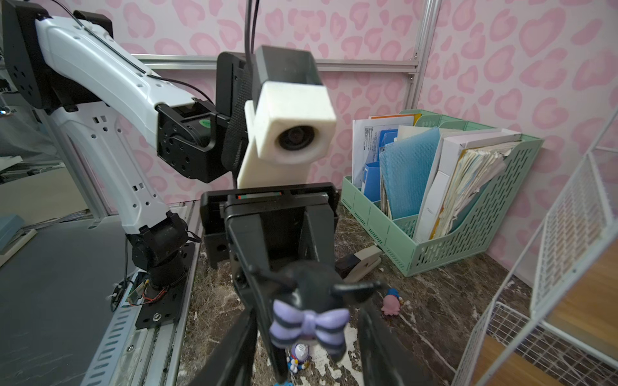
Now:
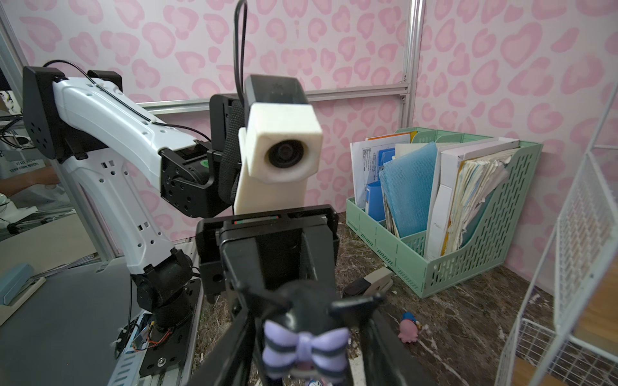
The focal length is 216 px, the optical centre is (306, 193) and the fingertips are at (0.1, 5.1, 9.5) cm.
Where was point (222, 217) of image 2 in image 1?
[226, 190]
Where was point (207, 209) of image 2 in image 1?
[206, 172]
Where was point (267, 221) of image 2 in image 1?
[271, 197]
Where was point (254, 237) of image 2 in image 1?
[258, 214]
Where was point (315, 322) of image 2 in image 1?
[318, 300]
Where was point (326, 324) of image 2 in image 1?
[328, 303]
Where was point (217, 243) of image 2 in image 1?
[221, 216]
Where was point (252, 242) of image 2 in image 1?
[257, 218]
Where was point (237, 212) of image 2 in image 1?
[240, 186]
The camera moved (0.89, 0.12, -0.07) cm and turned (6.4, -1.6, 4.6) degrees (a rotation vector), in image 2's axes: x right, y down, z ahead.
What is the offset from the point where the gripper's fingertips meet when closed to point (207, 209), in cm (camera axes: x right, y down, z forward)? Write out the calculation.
Same point in image 1: (206, 172)
Lens distortion: small
Corrected for the turn = (206, 172) rotated by (-6.4, 1.6, -4.6) degrees = (213, 204)
Shift in x = 213 − 207 = 6 px, too small to triangulate
Depth ≈ 22.4 cm
Right of the camera = (x − centre x) × depth / focal length = (207 − 306) × 22.4 / 216 = -10.3 cm
Down from the camera = (y − centre y) × depth / focal length = (209 − 193) × 22.4 / 216 = 1.7 cm
Offset = (right, down, depth) − fingertips = (-10.3, 1.7, 22.4) − (0.1, 5.1, 9.5) = (-10.4, -3.4, 12.9) cm
Between the fingers? no
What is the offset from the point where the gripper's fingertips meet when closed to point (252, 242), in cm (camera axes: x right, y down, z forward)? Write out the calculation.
Same point in image 1: (257, 218)
Lens distortion: small
Corrected for the turn = (257, 218) rotated by (-6.4, 1.6, -4.6) degrees = (266, 246)
Shift in x = 266 − 252 = 14 px
Pixels from centre = 266 − 306 = -40 px
Depth = (focal length × move right − pixels from centre × move ahead) / shift = (216 × 0.89 − (-40) × (-0.07)) / 14 = (192.24 − 2.8) / 14 = 189.44 / 14 = 13.5 cm
Right of the camera ≈ -3.4 cm
Down from the camera ≈ 2.8 cm
Offset = (right, down, depth) − fingertips = (-3.4, 2.8, 13.5) − (0.1, 5.1, 9.5) = (-3.5, -2.3, 4.0) cm
Between the fingers? no
